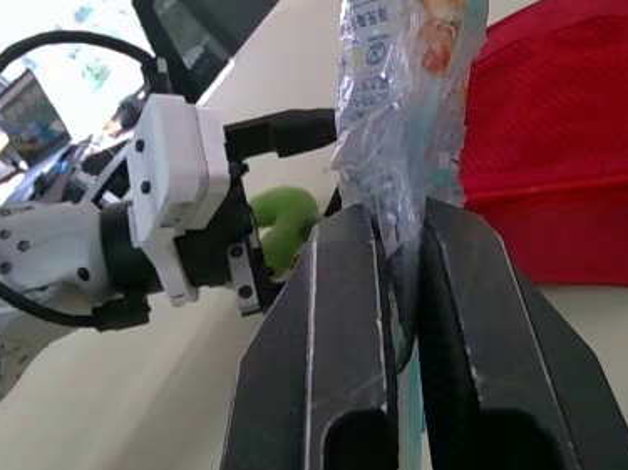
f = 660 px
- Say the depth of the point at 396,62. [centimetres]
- 9.5 centimetres.
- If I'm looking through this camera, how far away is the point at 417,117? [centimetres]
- 9.5 centimetres.
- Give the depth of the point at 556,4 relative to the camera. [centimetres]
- 33.1 centimetres.
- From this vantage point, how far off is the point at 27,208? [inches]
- 12.5 inches.
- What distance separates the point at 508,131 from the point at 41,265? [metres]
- 0.226 metres.
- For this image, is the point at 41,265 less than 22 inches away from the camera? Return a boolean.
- True
